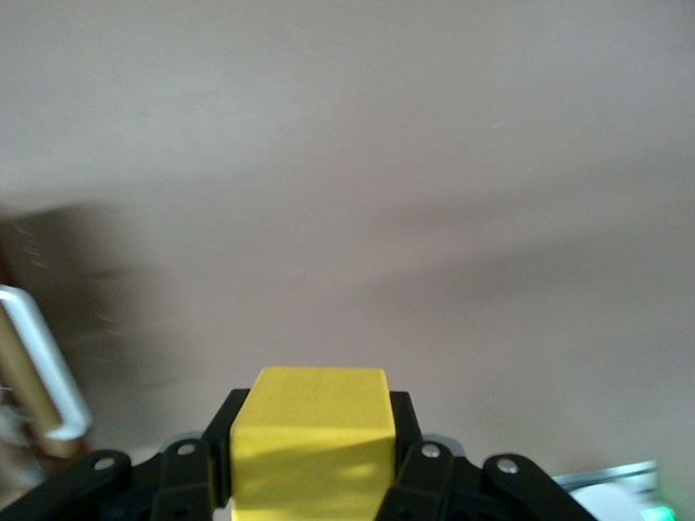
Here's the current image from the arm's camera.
the spot at column 375, row 131 z distance from camera ... 49 cm
the spot at column 452, row 464 z distance from camera ... 11 cm
the spot at column 172, row 210 z distance from camera ... 51 cm
the spot at column 661, row 477 z distance from camera ... 63 cm
the spot at column 624, row 340 z distance from camera ... 56 cm
